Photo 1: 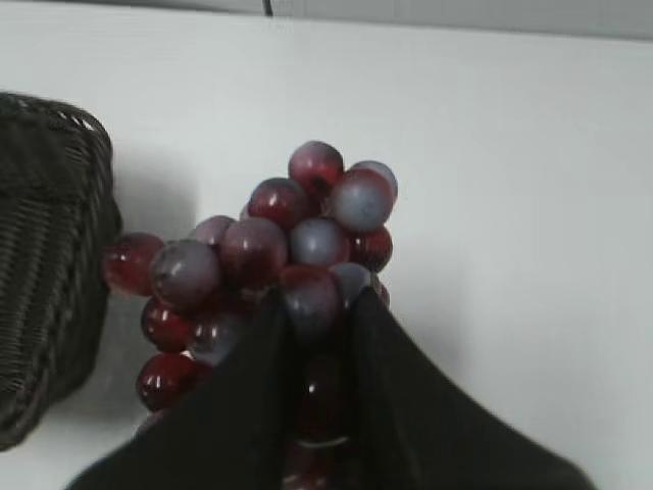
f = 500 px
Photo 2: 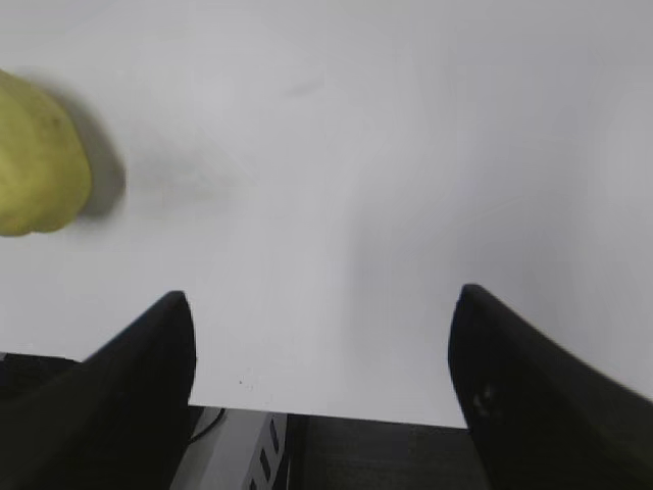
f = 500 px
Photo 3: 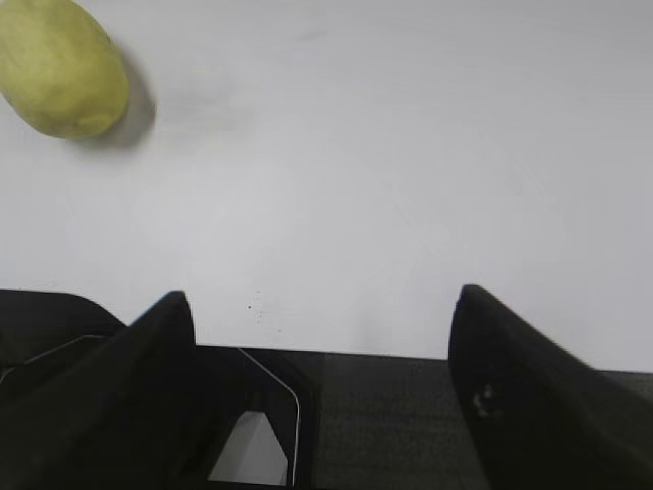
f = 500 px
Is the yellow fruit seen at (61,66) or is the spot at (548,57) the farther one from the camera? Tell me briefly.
The spot at (548,57) is farther.

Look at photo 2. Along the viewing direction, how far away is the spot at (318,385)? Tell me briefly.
The spot at (318,385) sits about 29.3 cm away.

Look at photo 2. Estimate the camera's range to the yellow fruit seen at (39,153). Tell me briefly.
Around 22.2 cm.

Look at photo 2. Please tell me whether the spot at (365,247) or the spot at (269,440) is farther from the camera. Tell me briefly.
The spot at (269,440) lies farther out.

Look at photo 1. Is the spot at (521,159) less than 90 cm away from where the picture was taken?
yep

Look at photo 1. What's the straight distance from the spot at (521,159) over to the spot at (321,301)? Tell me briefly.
Just about 32.5 cm.

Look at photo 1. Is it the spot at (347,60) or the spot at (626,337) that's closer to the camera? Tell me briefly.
Going with the spot at (626,337).

